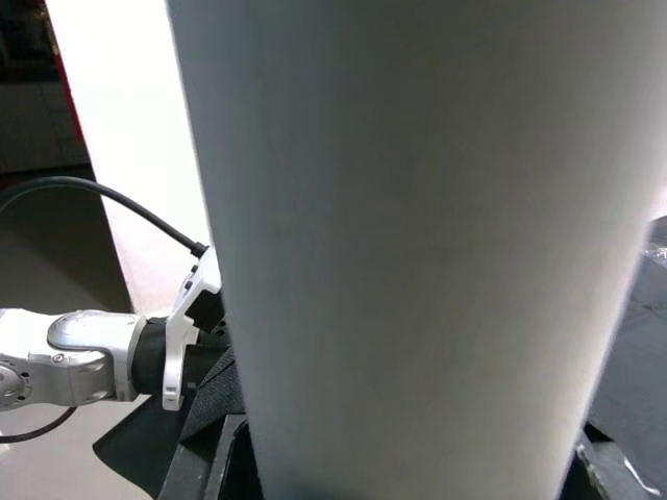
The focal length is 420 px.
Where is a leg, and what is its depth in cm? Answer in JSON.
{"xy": [417, 241], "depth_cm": 4.4}
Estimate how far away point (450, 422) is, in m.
0.053
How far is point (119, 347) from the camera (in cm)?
27.1
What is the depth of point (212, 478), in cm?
6.1
